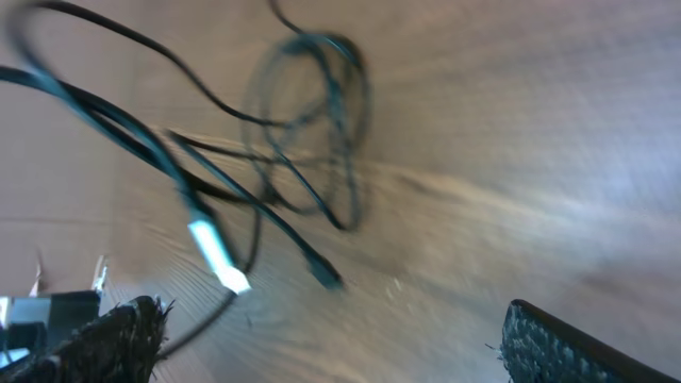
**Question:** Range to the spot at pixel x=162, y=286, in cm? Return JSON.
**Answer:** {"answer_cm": 54}

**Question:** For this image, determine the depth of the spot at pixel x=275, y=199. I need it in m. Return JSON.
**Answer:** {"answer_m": 0.36}

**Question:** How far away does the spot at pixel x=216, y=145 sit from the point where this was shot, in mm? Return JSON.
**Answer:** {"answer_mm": 462}

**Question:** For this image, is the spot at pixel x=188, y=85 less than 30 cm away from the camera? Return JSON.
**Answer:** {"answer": false}

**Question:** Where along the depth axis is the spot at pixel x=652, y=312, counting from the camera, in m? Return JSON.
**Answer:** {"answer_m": 0.16}

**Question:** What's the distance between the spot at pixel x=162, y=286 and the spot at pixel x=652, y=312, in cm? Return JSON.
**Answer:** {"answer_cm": 57}

